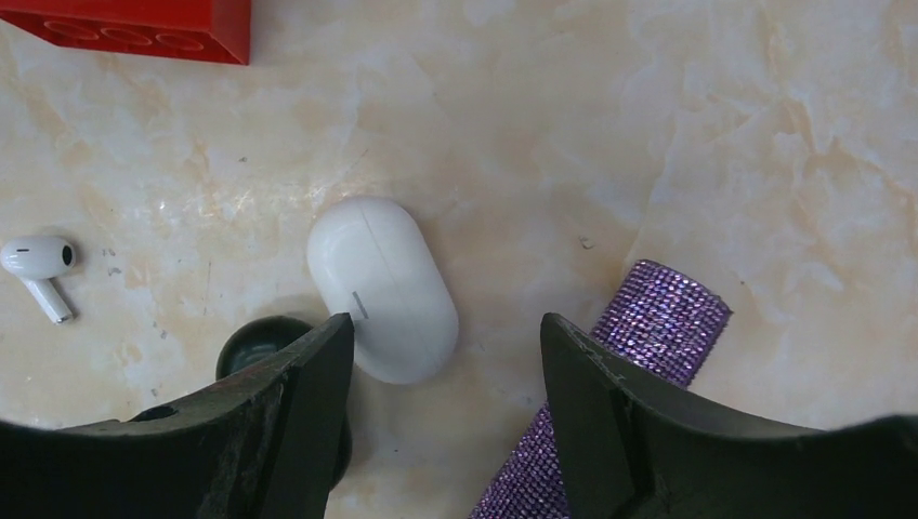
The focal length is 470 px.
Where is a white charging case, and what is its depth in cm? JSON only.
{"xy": [377, 278], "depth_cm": 15.1}
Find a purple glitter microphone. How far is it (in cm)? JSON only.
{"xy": [664, 318], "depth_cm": 15.1}
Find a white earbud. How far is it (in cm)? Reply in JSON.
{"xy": [36, 256], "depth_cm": 15.4}
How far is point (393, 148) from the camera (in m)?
0.171
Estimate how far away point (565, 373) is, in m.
0.118
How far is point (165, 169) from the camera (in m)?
0.165
